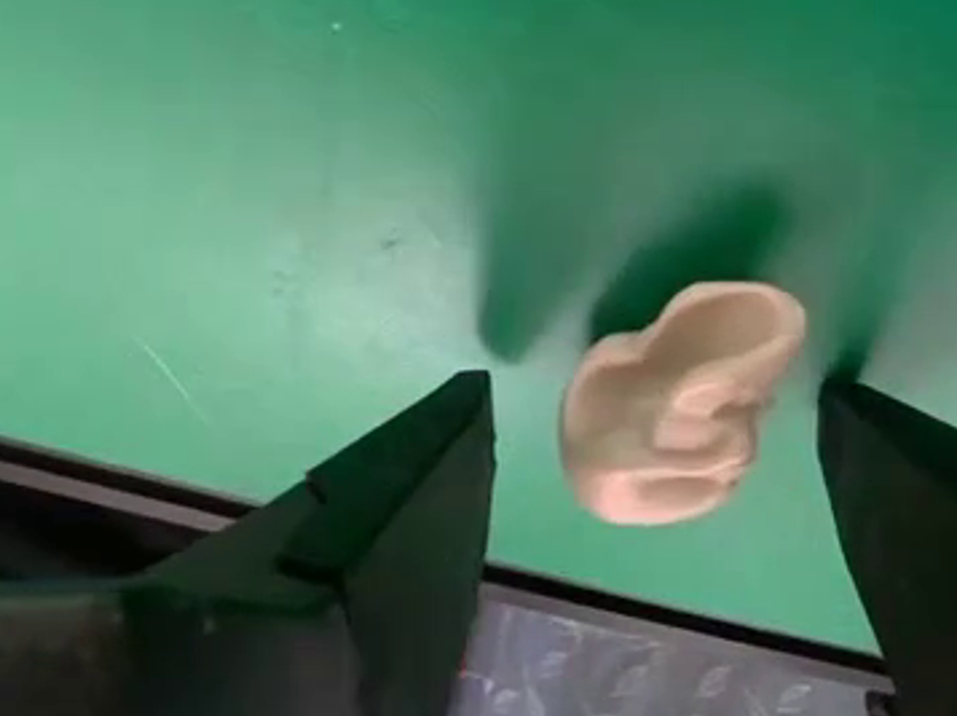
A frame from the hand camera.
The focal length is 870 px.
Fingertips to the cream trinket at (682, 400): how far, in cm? 1.8 centimeters, roughly.
